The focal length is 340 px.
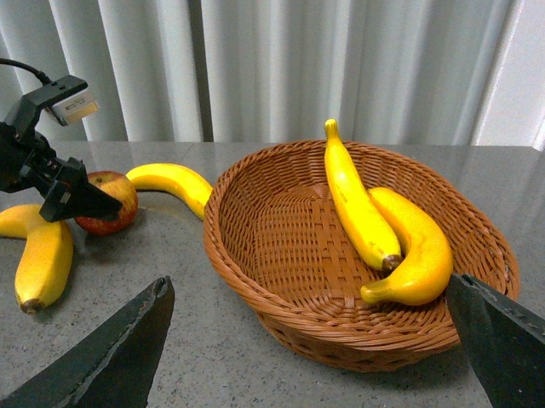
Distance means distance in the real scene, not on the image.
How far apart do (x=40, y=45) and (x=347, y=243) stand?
0.651 m

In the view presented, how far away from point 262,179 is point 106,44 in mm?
440

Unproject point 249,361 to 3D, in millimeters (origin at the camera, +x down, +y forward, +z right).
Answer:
(114, 251, -18)

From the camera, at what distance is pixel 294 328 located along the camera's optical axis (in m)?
0.203

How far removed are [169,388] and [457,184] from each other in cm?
48.0

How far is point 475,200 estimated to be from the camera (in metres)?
0.473

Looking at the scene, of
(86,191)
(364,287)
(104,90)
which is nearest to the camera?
(364,287)

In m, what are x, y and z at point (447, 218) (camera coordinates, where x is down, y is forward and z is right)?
(0.011, 0.337, 0.174)

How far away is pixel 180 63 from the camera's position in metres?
0.611

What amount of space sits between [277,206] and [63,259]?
9.05 inches

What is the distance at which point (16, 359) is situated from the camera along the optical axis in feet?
0.828

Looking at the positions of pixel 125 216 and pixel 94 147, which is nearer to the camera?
pixel 125 216

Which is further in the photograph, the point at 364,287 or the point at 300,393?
the point at 364,287

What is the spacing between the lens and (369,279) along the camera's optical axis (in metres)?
0.311

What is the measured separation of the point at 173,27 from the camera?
1.908 feet

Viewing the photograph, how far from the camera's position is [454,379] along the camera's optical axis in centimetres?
24.0

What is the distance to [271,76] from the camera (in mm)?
617

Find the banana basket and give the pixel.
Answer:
(256, 280)
